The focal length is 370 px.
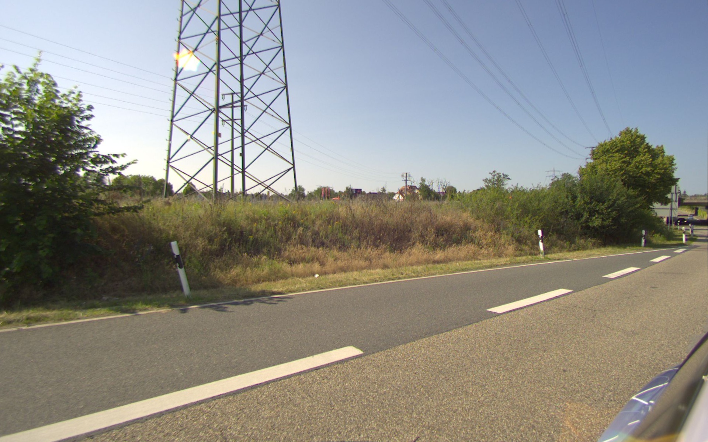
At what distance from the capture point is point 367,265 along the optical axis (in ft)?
38.1

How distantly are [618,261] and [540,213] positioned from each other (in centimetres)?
692

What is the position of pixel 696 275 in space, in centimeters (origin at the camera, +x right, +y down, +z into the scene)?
(946, 154, 996)

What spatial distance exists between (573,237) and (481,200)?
19.3ft

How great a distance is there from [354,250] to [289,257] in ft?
8.49

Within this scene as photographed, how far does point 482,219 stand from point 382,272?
379 inches

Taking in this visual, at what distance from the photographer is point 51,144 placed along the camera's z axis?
7685 millimetres

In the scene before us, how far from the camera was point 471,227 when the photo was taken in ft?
57.7

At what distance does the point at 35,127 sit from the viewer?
23.5ft

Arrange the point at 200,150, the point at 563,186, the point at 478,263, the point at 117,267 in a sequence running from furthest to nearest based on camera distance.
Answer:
the point at 200,150 > the point at 563,186 > the point at 478,263 > the point at 117,267

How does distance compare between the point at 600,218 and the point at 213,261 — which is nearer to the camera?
the point at 213,261

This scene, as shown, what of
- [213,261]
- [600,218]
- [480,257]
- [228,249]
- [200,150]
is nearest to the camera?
[213,261]

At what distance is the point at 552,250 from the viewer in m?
17.7

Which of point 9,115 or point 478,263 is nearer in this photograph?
point 9,115

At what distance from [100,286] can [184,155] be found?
20.0 meters

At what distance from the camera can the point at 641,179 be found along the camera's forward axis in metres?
28.2

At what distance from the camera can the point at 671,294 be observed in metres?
7.32

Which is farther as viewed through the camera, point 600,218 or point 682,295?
point 600,218

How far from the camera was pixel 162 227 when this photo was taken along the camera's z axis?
990 centimetres

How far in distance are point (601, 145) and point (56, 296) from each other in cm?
3598

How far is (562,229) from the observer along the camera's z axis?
67.2 feet

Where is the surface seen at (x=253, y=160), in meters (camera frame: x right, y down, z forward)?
(-7.42, -4.20, 28.50)

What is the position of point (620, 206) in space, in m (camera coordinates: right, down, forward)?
(15.48, -0.54, 20.93)
